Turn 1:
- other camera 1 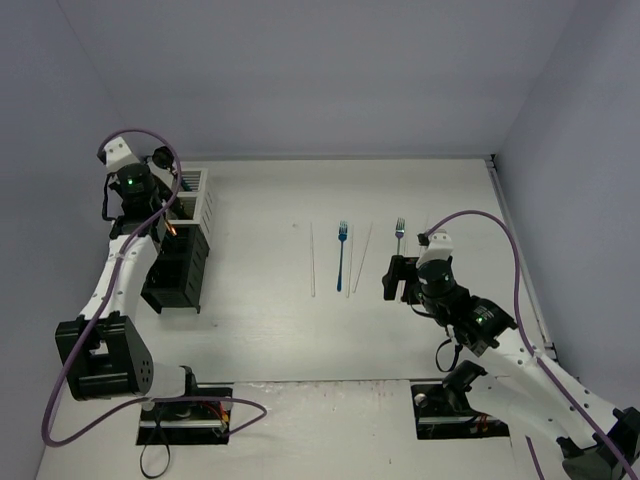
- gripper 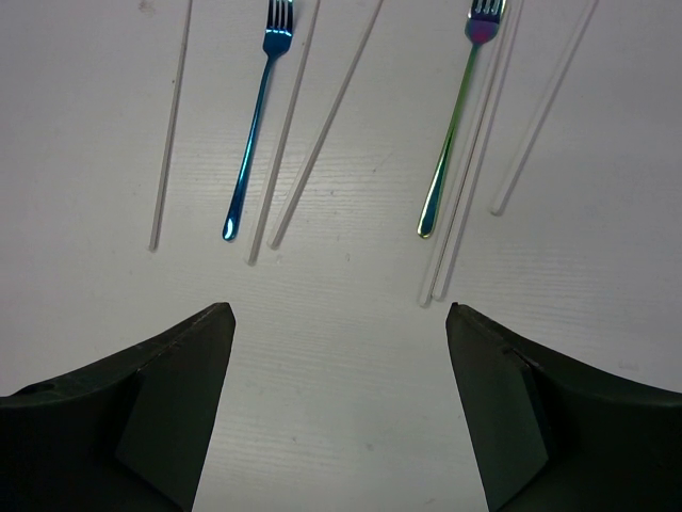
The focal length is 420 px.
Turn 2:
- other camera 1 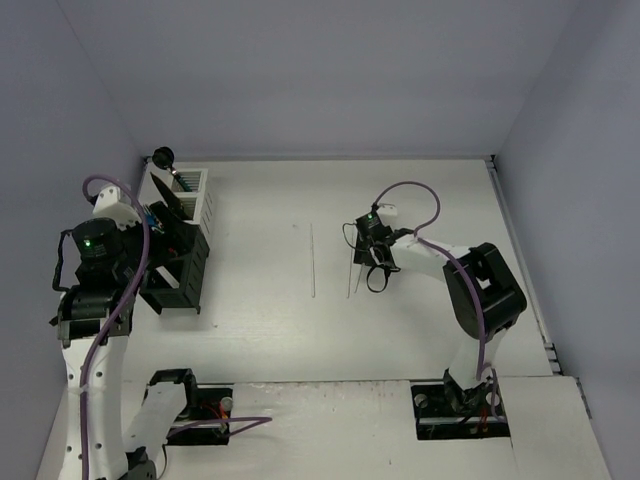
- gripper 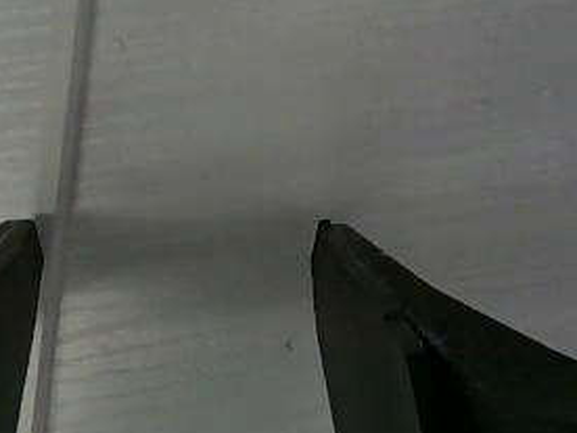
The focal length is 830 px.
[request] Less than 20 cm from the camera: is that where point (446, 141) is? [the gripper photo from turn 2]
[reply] yep
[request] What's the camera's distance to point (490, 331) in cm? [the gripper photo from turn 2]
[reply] 10 cm
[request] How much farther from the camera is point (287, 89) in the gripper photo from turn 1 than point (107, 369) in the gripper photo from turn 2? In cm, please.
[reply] 17 cm
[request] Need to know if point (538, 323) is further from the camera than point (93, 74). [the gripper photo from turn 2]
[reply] yep
